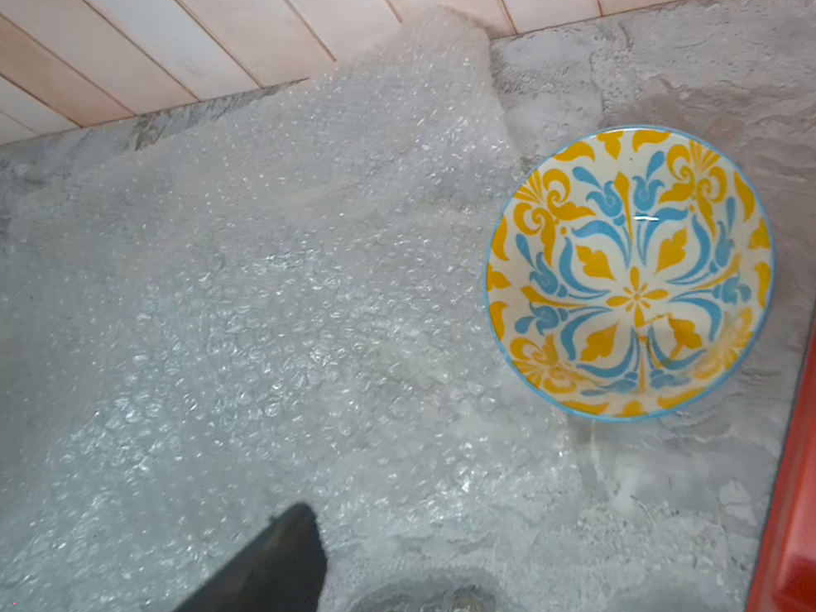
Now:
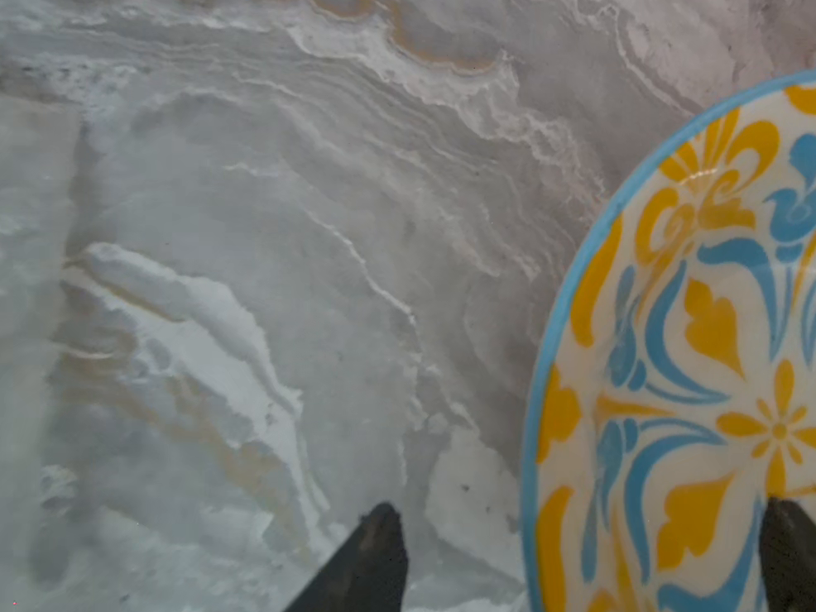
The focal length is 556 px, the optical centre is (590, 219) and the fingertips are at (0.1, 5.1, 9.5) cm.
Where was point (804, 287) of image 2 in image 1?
[633, 232]
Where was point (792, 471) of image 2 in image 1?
[646, 312]
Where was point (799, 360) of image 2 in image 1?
[640, 263]
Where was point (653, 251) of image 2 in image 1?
[533, 229]
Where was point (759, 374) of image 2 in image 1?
[622, 276]
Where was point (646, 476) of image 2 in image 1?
[574, 331]
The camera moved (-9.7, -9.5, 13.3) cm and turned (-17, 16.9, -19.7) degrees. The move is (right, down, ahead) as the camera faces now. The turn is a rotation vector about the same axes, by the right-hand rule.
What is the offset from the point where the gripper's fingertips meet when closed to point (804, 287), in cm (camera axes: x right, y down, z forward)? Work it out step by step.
In image 1: (633, 232)
Lens distortion: small
Without the rotation = (633, 232) rotated by (17, -16.9, 19.7) degrees = (490, 49)
Disparity in x = 490 − 804 = -314 px
Pixels from centre = 490 − 590 = -100 px
Depth = (focal length × move right − pixels from centre × move ahead) / disparity = (556 × (-9.7) − (-100) × 13.3) / (-314) = (-5393.2 − (-1330)) / (-314) = -4063.2 / (-314) = 12.9 cm
Right of the camera = (x − centre x) × depth / focal length = (804 − 590) × 12.9 / 556 = 5.0 cm
Down from the camera = (y − centre y) × depth / focal length = (287 − 219) × 12.9 / 556 = 1.6 cm
From the fingertips = (right, down, depth) − fingertips = (5.0, 1.6, 12.9) − (0.1, 5.1, 9.5) = (4.9, -3.5, 3.4) cm
If I closed now, would that point be between the fingertips? no
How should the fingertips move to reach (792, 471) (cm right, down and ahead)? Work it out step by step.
In image 1: (646, 312)
Lens distortion: small
Without the rotation = (646, 312) rotated by (17, -16.9, 19.7) degrees = (476, 133)
Disparity in y = 133 − 471 = -338 px
Pixels from centre = 133 − 219 = -86 px
Depth = (focal length × move down − pixels from centre × move ahead) / disparity = (556 × (-9.5) − (-86) × 13.3) / (-338) = (-5282 − (-1143.8)) / (-338) = -4138.2 / (-338) = 12.2 cm
Right of the camera ≈ 4.4 cm
Down from the camera ≈ 5.2 cm
From the fingertips = (right, down, depth) − fingertips = (4.4, 5.2, 12.2) − (0.1, 5.1, 9.5) = (4.3, 0.1, 2.7) cm
If I closed now, would that point be between the fingertips? no
